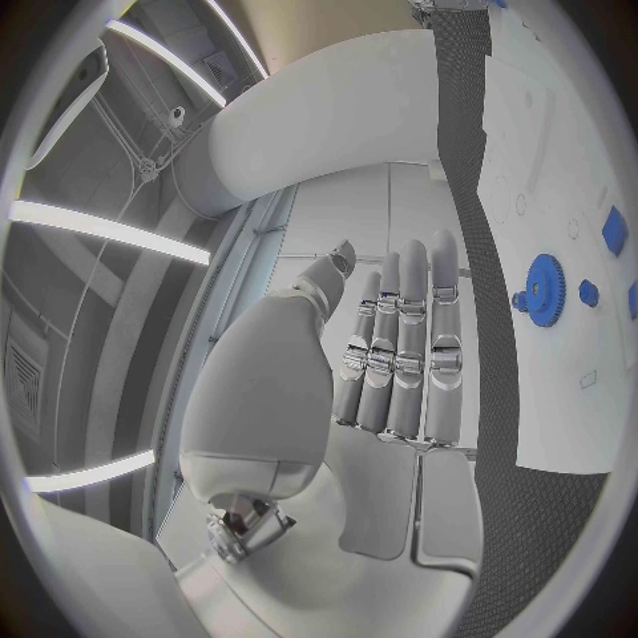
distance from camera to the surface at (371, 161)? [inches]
44 inches
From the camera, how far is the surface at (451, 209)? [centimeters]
108 centimeters
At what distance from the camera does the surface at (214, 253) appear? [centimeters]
177 centimeters
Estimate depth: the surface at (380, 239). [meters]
1.21 meters
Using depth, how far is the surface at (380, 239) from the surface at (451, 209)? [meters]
0.63 meters
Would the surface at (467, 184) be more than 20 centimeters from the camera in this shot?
Yes
